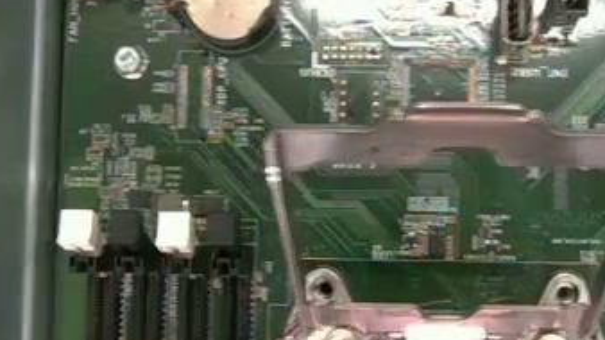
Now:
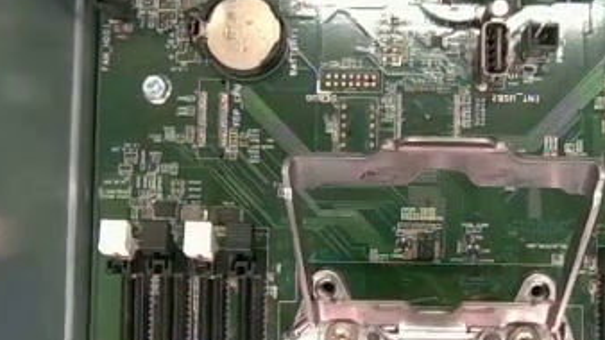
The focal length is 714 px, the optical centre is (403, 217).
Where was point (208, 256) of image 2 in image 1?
[186, 251]
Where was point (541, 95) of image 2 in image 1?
[568, 69]
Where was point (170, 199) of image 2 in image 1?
[146, 188]
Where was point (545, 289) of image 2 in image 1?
[573, 290]
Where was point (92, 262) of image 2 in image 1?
[55, 260]
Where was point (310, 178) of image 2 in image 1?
[303, 155]
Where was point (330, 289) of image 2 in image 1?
[327, 290]
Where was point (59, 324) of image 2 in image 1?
[15, 330]
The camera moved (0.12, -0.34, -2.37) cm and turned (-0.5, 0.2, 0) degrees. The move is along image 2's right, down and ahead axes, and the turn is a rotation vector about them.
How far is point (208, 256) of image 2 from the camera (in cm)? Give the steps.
Same point in image 1: (186, 251)
Lens distortion: small
Without the rotation = (186, 251) rotated by (0.5, -0.2, 0) degrees = (183, 245)
Parallax in x = 183 − 208 = -25 px
Pixels from centre = 183 − 403 = -220 px
Depth = (focal length × move right − pixels from centre × move ahead) / parallax = (714 × 0.12 − (-220) × (-2.37)) / (-25) = (85.68 − 521.4) / (-25) = -435.72 / (-25) = 17.4 cm
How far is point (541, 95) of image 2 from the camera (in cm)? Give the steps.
Same point in image 1: (568, 69)
Lens distortion: small
Without the rotation = (568, 69) rotated by (0.5, -0.2, 0) degrees = (566, 63)
Parallax in y = 63 − 95 = -32 px
Pixels from centre = 63 − 217 = -154 px
Depth = (focal length × move down − pixels from centre × move ahead) / parallax = (714 × (-0.34) − (-154) × (-2.37)) / (-32) = (-242.76 − 364.98) / (-32) = -607.74 / (-32) = 19.0 cm
